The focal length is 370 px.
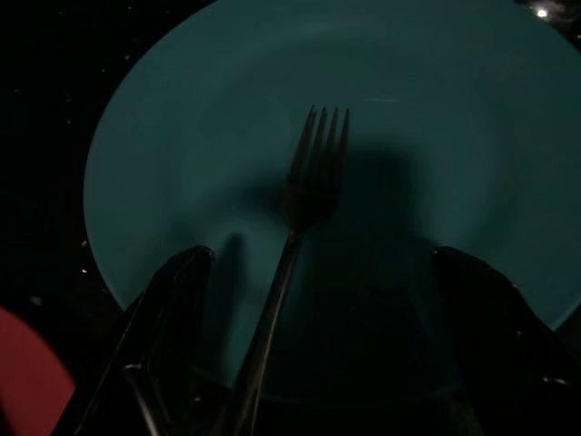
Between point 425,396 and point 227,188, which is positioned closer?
point 425,396

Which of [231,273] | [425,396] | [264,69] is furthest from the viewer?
[264,69]

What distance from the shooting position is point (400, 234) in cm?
13.8

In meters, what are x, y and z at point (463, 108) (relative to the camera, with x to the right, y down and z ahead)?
(0.075, -0.047, 0.161)

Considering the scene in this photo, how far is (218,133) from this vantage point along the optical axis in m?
0.176

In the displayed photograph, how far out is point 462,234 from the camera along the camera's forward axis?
134mm

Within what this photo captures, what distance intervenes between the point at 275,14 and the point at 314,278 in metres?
0.146

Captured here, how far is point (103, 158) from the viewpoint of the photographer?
16.4cm

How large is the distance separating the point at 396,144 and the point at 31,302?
16.9cm

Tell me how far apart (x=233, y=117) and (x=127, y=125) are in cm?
4.9

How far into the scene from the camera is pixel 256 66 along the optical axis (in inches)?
7.56

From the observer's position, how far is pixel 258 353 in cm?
10.1

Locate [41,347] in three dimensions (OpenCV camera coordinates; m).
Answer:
(-0.096, 0.051, 0.140)

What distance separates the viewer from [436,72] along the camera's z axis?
17.1cm

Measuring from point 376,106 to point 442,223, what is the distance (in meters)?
0.065

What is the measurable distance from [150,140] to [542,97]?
0.170 metres

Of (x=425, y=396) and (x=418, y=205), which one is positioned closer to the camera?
(x=425, y=396)

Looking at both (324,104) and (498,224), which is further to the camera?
(324,104)

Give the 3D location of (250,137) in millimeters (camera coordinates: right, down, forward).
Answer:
(-20, -36, 173)

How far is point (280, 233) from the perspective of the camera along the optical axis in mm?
146

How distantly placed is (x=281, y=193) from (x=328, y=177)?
21 mm

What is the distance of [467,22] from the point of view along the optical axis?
17.1 cm

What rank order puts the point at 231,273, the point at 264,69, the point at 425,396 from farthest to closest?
the point at 264,69 → the point at 231,273 → the point at 425,396
